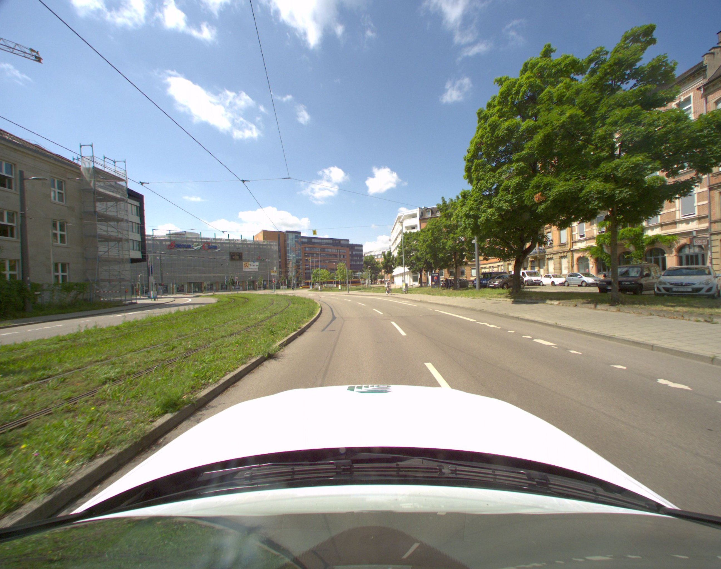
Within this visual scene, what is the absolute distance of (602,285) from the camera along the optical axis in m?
14.9

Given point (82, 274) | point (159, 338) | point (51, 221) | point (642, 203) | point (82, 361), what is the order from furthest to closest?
1. point (82, 274)
2. point (51, 221)
3. point (642, 203)
4. point (159, 338)
5. point (82, 361)

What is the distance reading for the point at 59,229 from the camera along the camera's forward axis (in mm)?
22831

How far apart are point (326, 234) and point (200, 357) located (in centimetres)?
1726

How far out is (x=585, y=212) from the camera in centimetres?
1170

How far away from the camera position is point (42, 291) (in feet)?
61.0

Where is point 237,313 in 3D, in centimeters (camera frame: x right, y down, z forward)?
(-709, 167, 1500)

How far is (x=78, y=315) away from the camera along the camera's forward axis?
18.3 metres

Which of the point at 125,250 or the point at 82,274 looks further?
the point at 125,250

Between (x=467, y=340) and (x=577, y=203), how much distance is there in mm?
7044

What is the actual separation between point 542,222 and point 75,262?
1446 inches

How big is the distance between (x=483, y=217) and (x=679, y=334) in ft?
27.2

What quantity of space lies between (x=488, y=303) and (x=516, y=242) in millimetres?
4240

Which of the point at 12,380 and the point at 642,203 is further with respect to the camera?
the point at 642,203

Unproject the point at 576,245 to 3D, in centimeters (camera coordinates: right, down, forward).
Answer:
(2577, -451, 3298)

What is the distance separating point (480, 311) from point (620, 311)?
17.5ft

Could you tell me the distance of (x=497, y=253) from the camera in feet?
59.5

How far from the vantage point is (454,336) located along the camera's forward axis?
784 centimetres

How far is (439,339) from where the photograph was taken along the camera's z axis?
295 inches

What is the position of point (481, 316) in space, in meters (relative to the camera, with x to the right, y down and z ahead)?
(5.24, 1.53, 12.24)

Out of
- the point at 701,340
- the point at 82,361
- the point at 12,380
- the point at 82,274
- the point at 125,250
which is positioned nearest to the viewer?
the point at 12,380

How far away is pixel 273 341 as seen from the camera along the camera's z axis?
6629 millimetres

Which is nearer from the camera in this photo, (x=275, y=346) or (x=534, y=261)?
(x=275, y=346)
